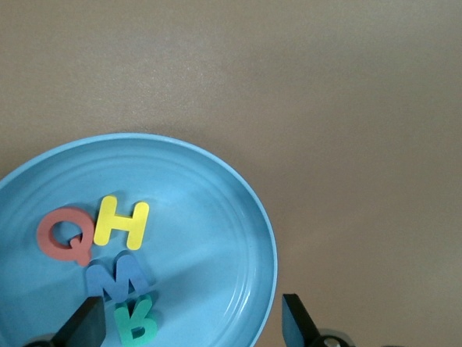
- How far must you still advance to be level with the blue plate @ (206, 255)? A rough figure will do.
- Approximately 2 in.
